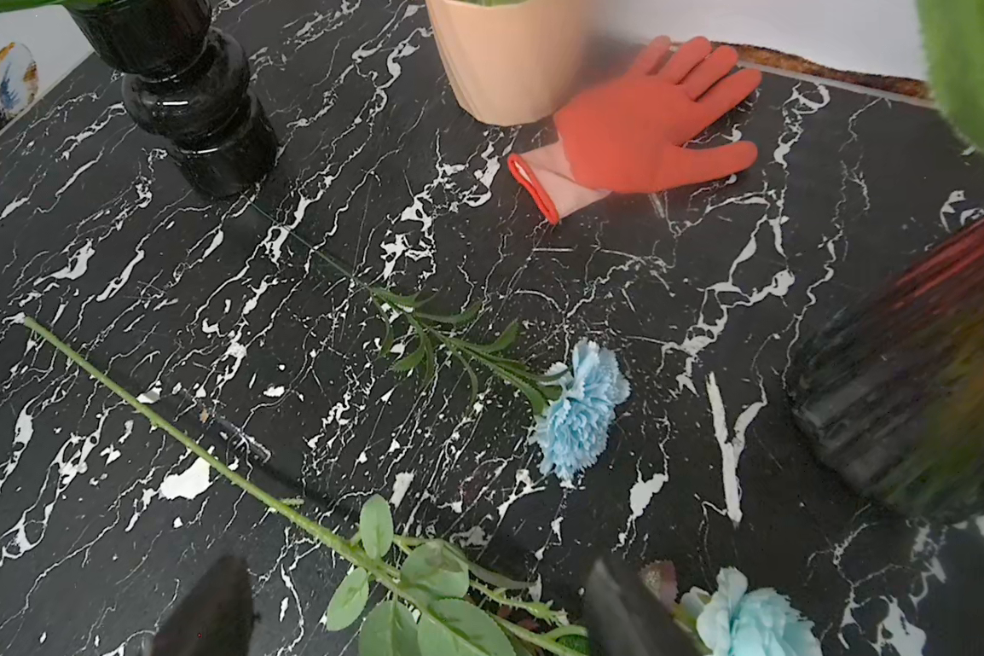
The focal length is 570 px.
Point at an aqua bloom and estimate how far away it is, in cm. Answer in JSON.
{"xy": [570, 430], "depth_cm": 30.3}
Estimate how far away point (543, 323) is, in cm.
39.3
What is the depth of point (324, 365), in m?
0.408
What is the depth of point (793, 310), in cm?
36.5
